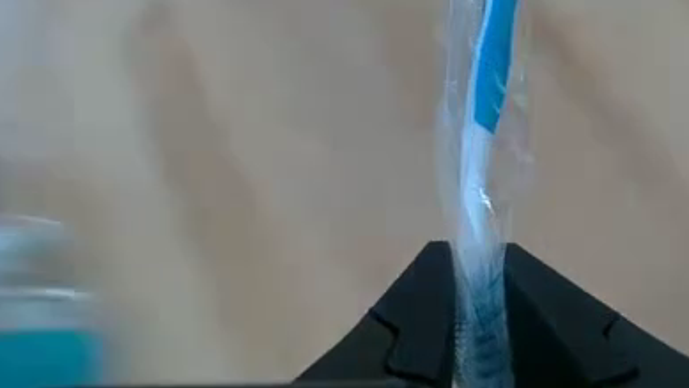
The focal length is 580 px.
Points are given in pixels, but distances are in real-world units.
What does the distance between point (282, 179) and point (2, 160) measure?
0.227m

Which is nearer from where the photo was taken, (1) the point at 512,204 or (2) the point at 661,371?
(2) the point at 661,371

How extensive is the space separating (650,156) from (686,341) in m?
0.059

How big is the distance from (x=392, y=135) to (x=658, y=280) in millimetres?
114

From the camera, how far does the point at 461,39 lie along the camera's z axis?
0.735 ft

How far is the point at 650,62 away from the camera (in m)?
0.182

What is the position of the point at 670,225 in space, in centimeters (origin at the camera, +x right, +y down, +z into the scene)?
(10.4, 1.0, 17.1)

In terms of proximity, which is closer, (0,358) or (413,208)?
(413,208)

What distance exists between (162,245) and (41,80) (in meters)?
0.166

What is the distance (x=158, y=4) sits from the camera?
0.336 m

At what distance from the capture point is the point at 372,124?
241 mm

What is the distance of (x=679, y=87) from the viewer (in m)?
0.176

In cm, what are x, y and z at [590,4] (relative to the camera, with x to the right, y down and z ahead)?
(9.0, -7.0, 19.7)

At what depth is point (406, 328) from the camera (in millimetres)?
72

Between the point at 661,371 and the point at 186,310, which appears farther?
the point at 186,310

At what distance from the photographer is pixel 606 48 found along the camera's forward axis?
0.191 m

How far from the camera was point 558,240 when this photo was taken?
0.190 m
